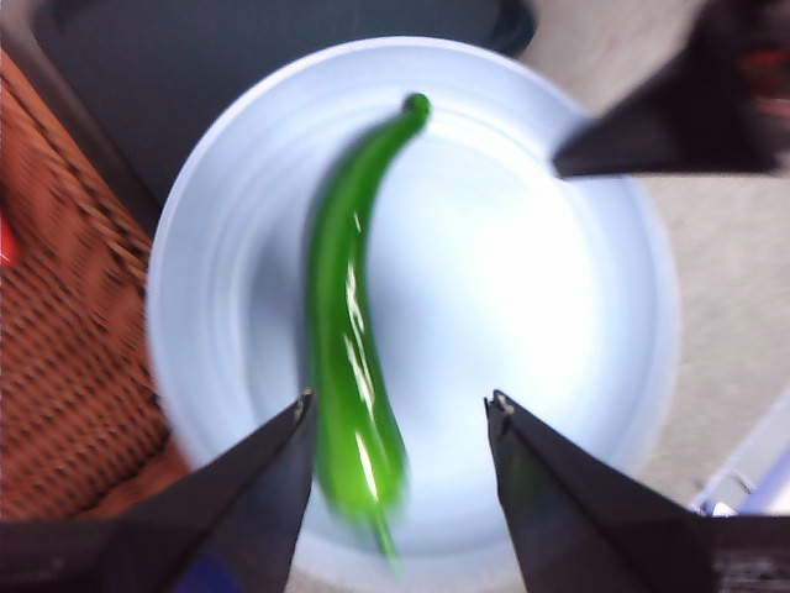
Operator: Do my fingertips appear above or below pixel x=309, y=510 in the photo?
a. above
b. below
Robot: a
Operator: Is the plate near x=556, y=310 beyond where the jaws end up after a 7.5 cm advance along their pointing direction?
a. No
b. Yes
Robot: b
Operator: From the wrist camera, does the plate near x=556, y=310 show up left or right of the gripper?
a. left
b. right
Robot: b
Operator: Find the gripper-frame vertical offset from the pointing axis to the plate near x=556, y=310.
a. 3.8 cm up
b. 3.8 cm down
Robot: b
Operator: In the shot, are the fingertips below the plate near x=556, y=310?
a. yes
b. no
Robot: a
